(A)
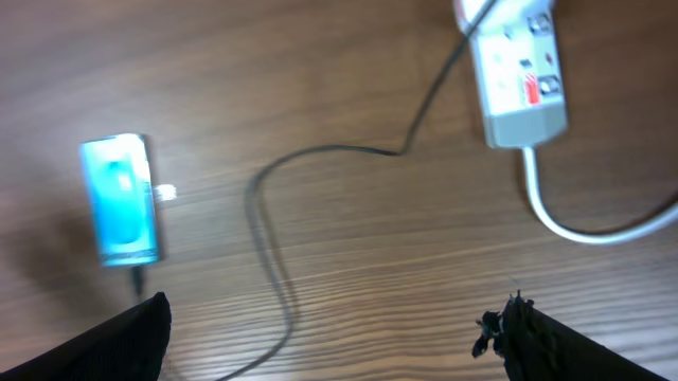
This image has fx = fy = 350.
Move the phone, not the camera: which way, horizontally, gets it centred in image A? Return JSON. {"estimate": "right"}
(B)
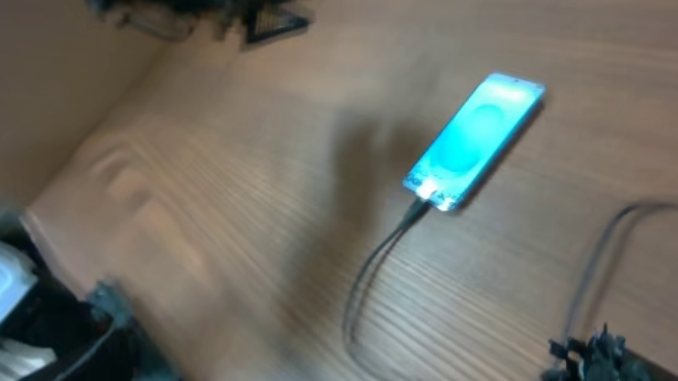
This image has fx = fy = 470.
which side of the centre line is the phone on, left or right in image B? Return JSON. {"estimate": "right"}
